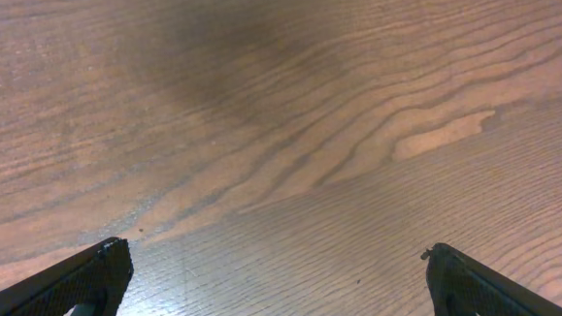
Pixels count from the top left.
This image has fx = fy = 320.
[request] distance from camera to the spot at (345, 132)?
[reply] 10.9 in.
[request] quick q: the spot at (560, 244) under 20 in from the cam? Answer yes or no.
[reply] Yes.
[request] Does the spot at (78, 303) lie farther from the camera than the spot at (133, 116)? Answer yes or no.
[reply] No.
